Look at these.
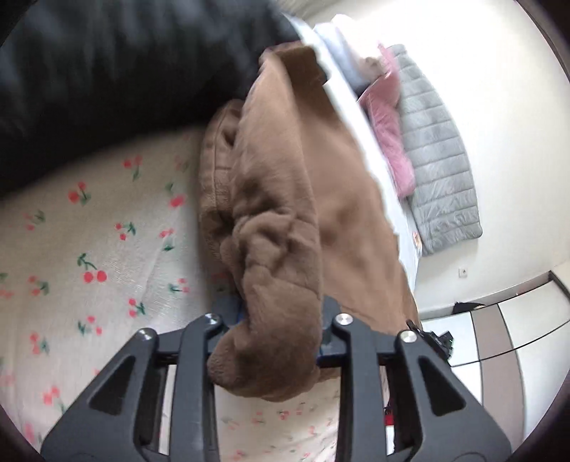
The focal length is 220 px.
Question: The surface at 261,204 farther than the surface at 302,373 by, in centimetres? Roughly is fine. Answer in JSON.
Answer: {"estimate_cm": 2}

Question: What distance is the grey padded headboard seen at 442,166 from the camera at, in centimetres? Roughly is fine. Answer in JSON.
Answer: {"estimate_cm": 120}

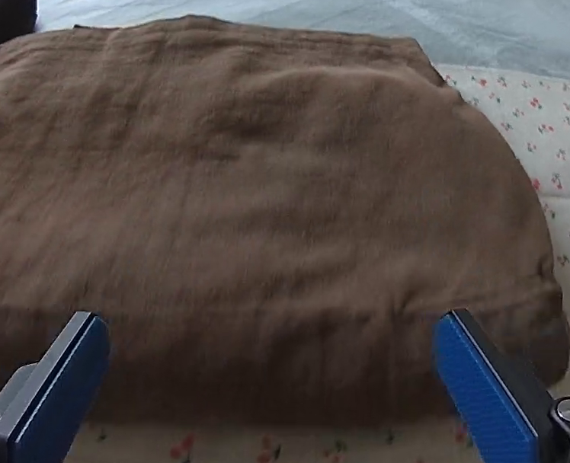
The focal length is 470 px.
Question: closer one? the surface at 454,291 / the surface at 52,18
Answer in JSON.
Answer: {"estimate": "surface at 454,291"}

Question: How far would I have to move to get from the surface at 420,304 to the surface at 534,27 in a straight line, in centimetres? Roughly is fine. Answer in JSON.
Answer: {"estimate_cm": 56}

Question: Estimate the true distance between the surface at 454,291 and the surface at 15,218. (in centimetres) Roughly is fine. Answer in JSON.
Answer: {"estimate_cm": 25}

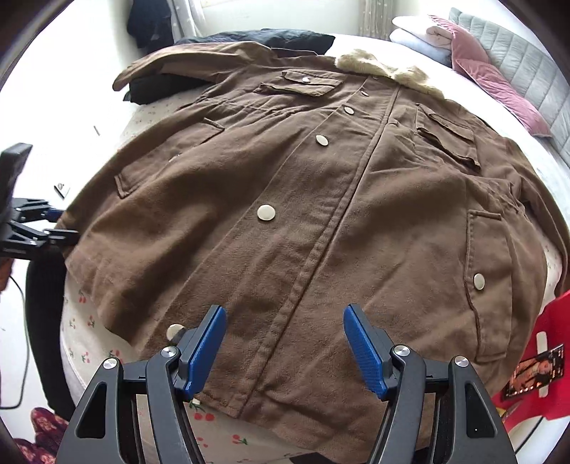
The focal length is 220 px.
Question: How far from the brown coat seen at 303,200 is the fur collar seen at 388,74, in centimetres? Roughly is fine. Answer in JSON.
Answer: {"estimate_cm": 44}

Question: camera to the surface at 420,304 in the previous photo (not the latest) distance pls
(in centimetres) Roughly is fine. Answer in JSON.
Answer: {"estimate_cm": 22}

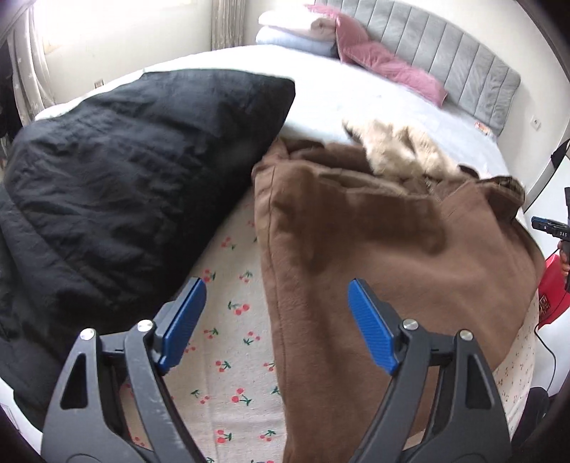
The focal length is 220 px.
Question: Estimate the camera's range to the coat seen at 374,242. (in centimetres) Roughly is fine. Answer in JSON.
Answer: {"estimate_cm": 20}

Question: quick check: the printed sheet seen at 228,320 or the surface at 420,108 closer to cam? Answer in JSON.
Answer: {"estimate": "printed sheet seen at 228,320"}

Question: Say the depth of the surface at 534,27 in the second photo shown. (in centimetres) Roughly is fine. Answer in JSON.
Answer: {"estimate_cm": 57}

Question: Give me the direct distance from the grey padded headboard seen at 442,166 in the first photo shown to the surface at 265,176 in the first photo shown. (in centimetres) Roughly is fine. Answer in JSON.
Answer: {"estimate_cm": 166}

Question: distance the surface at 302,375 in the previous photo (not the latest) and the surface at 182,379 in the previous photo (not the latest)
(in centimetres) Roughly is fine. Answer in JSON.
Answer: {"estimate_cm": 9}

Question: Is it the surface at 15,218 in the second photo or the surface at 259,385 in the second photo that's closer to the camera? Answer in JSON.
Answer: {"estimate": "surface at 259,385 in the second photo"}

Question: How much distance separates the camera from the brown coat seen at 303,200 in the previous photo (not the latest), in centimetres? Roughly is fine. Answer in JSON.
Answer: {"estimate_cm": 19}

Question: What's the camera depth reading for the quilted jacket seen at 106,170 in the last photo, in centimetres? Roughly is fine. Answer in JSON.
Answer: {"estimate_cm": 14}

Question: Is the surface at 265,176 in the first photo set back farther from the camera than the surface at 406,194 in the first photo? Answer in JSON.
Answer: {"estimate": false}

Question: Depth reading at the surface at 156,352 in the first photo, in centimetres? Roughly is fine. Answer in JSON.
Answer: {"estimate_cm": 6}

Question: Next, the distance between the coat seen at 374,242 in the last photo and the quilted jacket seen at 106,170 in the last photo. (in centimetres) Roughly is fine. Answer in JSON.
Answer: {"estimate_cm": 26}

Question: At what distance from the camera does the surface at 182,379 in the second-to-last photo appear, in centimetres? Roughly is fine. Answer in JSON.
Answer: {"estimate_cm": 6}

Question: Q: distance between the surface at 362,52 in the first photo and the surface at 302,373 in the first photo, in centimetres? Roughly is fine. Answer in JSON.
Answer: {"estimate_cm": 135}

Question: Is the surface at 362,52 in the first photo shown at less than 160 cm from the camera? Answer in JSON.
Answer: {"estimate": true}

